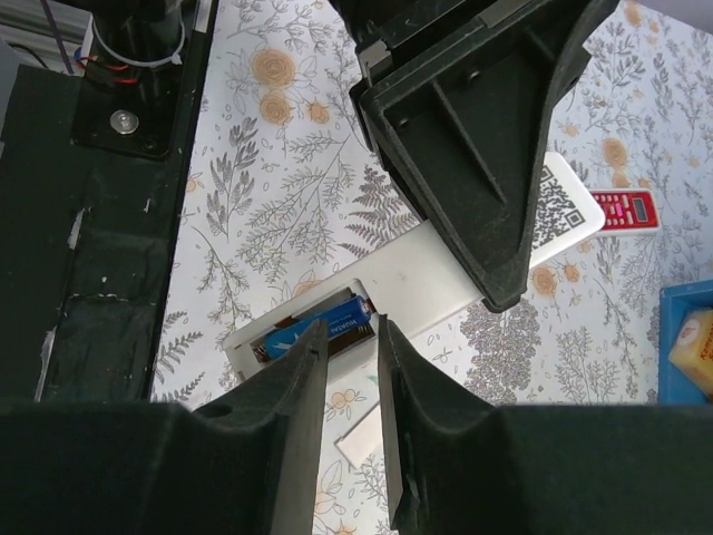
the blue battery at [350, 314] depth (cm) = 16
